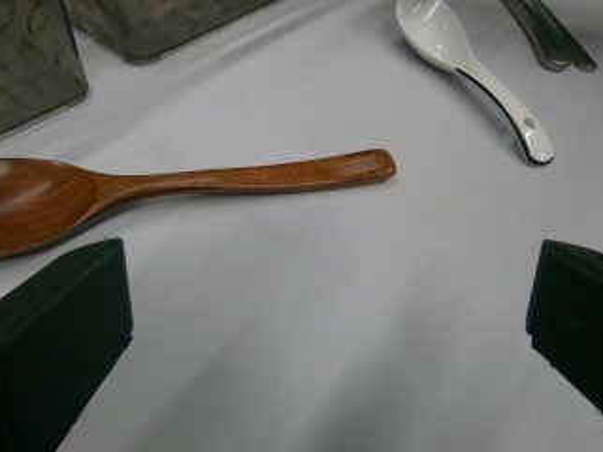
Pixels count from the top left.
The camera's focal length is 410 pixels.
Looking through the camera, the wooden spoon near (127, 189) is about 14.5 centimeters away.
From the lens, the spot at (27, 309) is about 5.9 centimeters away.
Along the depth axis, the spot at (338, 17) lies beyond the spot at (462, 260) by 10.7 centimeters.
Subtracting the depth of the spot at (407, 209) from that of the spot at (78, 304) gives -10.3 centimeters.
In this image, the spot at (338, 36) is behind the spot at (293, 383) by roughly 12.9 centimeters.
